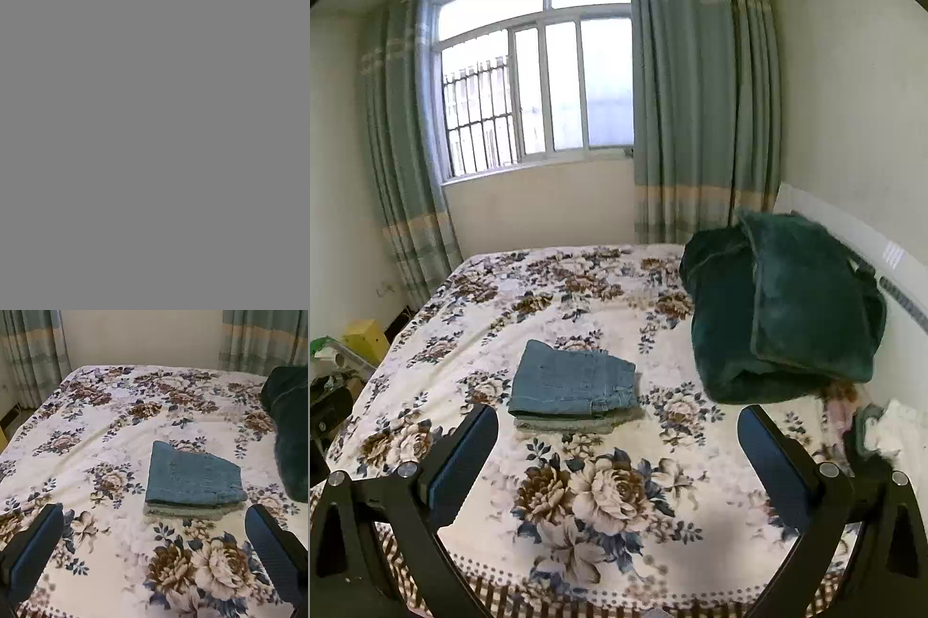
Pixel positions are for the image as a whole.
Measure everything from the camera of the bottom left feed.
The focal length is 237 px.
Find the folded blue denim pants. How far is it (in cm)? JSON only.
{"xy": [194, 481], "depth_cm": 69.1}
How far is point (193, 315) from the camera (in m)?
1.514
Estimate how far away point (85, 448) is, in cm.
95.8
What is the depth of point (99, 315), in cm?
160.5
